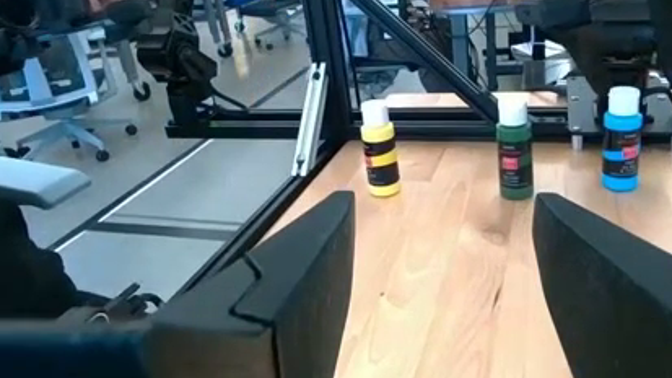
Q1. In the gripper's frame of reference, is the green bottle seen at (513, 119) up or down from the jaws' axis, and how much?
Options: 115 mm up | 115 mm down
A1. 115 mm down

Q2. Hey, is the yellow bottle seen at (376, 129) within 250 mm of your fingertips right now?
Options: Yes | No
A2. No

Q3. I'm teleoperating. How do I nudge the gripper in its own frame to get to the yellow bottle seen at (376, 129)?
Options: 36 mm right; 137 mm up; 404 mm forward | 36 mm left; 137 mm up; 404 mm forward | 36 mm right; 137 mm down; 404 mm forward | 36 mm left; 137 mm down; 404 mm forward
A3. 36 mm left; 137 mm down; 404 mm forward

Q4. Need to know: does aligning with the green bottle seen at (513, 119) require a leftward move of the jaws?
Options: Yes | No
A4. No

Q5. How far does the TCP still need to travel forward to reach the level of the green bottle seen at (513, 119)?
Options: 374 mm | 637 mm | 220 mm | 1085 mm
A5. 374 mm

